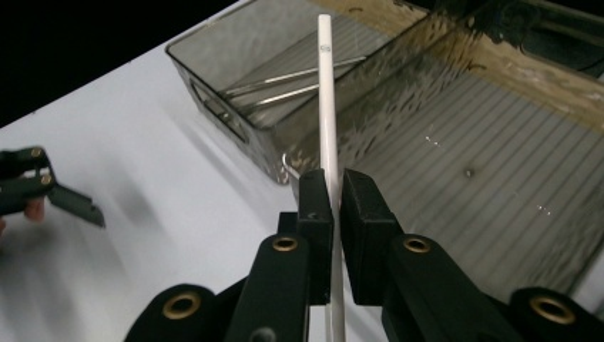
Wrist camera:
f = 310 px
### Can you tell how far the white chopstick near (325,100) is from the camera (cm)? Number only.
11.4

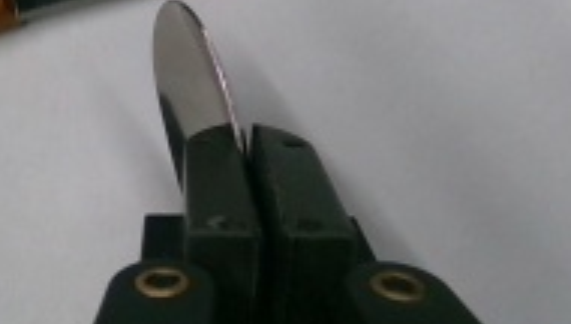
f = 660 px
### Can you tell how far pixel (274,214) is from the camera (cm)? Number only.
8.2

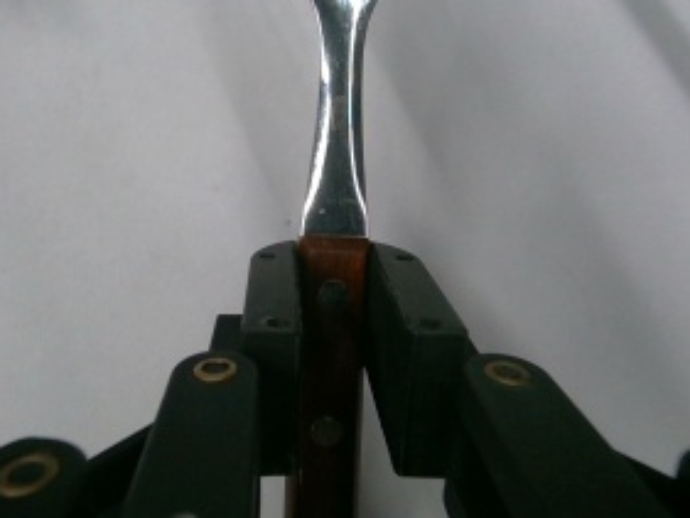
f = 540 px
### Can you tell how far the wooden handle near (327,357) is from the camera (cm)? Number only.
8.6

